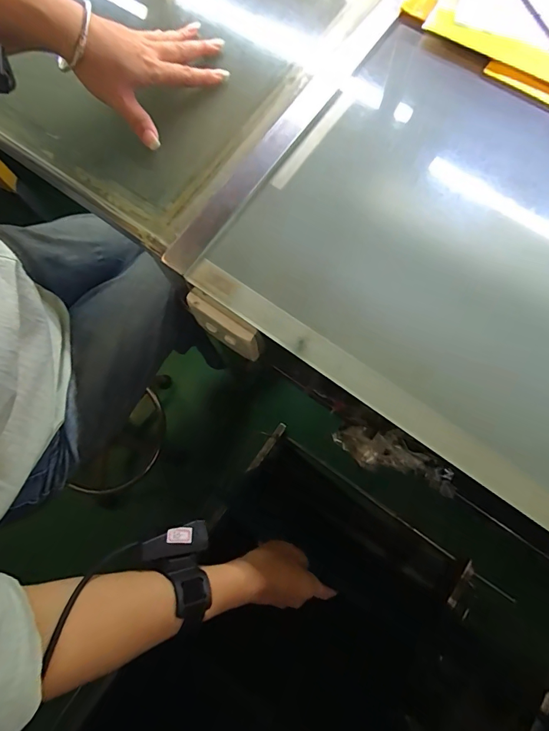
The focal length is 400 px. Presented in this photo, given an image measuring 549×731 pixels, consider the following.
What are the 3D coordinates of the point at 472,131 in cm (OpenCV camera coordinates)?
(24.2, -28.7, 48.8)

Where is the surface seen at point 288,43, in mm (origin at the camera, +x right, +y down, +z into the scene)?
(25, -576, 710)

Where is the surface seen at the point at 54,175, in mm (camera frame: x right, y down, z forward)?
(-239, -206, 432)

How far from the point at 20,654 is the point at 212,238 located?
36.4 cm

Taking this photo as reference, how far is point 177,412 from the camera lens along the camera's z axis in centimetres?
112.6

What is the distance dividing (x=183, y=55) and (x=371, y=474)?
924 mm

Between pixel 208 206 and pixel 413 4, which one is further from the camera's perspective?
pixel 413 4

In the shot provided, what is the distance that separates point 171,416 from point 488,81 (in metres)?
0.977

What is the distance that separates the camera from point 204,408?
1.127 metres

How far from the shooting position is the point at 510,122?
0.454 m

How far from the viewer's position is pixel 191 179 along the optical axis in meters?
0.425

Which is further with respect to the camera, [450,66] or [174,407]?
[174,407]

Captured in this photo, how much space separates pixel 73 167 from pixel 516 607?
1272 mm

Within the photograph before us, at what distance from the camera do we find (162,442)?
110.2cm

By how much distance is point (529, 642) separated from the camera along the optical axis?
93.2cm

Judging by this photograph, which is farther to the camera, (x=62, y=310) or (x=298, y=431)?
(x=298, y=431)

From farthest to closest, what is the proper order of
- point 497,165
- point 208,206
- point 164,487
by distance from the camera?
1. point 164,487
2. point 497,165
3. point 208,206

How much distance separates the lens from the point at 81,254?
578 mm

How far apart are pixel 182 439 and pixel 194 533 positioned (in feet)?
2.354

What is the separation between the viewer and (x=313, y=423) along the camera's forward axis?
1.058 metres

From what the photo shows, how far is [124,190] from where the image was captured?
16.51 inches

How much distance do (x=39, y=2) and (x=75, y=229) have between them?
290mm

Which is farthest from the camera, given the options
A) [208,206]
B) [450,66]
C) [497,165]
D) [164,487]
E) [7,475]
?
[164,487]
